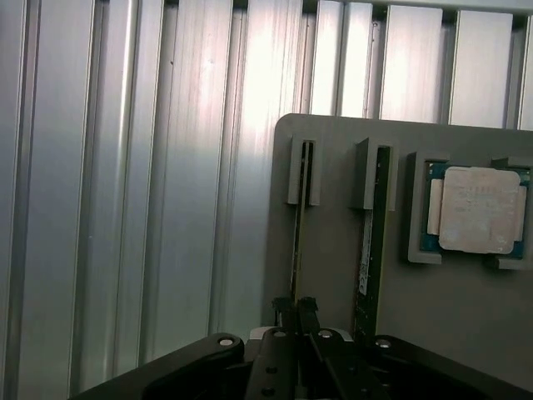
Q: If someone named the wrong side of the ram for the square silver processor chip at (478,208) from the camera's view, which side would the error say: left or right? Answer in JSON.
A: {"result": "left"}
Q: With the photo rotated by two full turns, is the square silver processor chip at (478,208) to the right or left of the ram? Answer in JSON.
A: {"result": "right"}
